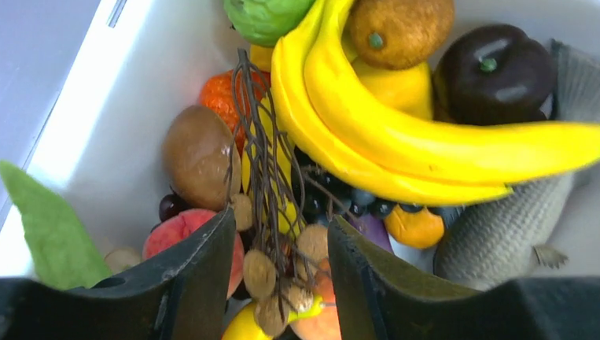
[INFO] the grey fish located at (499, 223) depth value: 23 cm.
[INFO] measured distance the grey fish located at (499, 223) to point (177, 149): 22 cm.
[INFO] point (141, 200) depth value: 25 cm.
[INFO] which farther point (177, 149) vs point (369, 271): Point (177, 149).
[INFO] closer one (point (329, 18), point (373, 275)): Point (373, 275).
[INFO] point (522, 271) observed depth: 23 cm.
